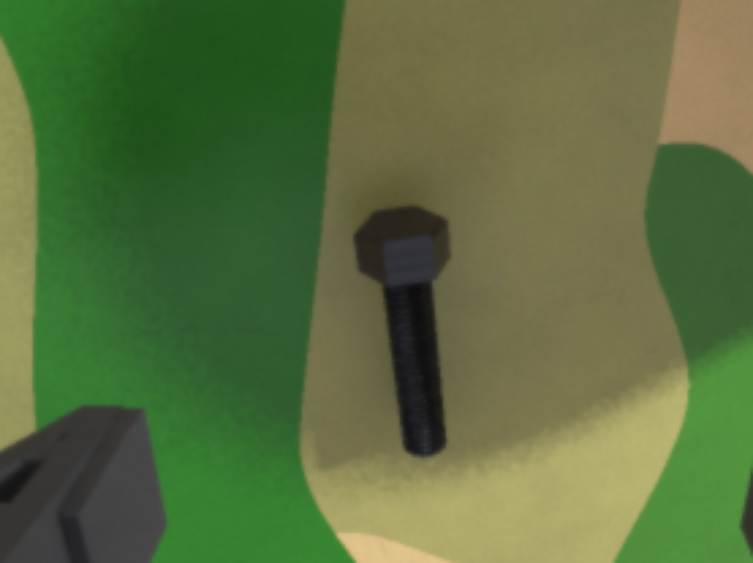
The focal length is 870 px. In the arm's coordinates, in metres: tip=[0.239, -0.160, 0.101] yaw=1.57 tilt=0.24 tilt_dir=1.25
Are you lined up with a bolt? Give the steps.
Bolt: pixel (406, 267)
Where the gripper would land: (398, 296)
Offset right in the image: about 0.001 m
Offset up in the image: about 0.006 m
Image right, in the arm's axes = (cos(yaw), sin(yaw)) = (cos(1.57), sin(1.57)) = (0.001, 1.000)
Image up, in the arm's axes = (-sin(yaw), cos(yaw)) = (-1.000, 0.001)
Move = offset right * image right + offset up * image up = 0.001 * (0.001, 1.000) + 0.006 * (-1.000, 0.001) = (-0.006, 0.001) m
Target = tip + move = (0.239, -0.160) + (-0.006, 0.001) = (0.233, -0.159) m
Length of the move = sqrt((-0.006)^2 + 0.001^2) = 0.006 m
Lined up (within 0.02 m)? 0.006 < 0.02, so yes
